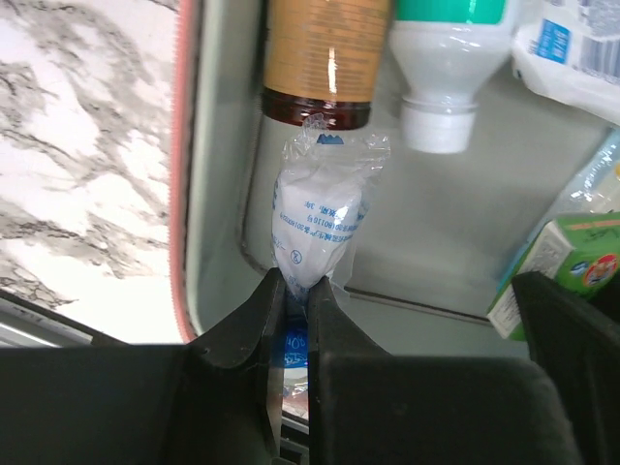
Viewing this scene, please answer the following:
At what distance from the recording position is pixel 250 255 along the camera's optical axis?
224 mm

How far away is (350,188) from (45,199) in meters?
0.194

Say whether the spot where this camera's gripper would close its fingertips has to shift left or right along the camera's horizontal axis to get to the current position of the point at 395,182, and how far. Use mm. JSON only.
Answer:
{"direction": "right", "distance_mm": 49}

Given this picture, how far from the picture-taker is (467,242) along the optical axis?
207 millimetres

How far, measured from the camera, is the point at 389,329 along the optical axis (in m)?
0.235

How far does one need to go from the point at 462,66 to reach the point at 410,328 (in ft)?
0.514

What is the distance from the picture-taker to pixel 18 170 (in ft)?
0.691

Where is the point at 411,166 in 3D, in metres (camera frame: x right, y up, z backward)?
(0.050, 0.036, -0.191)

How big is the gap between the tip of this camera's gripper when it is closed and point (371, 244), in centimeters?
7.6

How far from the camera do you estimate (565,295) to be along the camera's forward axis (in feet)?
0.448

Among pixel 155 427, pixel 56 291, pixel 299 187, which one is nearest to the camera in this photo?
pixel 155 427

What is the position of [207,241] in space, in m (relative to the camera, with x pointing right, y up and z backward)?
(-0.040, -0.002, -0.145)

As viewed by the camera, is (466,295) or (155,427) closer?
(155,427)

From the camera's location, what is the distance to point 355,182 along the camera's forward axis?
0.123 m

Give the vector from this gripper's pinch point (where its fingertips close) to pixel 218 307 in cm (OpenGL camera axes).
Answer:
(-3.8, -1.5, -3.1)

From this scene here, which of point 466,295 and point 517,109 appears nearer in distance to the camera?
point 517,109

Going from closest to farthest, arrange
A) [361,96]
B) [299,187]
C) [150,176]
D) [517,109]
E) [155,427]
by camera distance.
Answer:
[155,427] < [299,187] < [361,96] < [517,109] < [150,176]

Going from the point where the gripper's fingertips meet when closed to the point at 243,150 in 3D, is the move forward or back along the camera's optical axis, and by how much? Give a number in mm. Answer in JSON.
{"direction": "forward", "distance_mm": 23}

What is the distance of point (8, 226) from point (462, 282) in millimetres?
275

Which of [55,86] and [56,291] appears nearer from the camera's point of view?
[55,86]

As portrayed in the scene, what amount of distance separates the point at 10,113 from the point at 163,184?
0.084m

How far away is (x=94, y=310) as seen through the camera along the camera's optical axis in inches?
10.11

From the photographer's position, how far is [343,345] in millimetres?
80

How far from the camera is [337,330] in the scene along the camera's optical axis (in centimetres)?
8.9

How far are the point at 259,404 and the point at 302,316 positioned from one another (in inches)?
1.77

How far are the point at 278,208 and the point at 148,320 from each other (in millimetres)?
179

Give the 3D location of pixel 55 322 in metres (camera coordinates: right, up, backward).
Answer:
(-0.182, -0.060, -0.265)
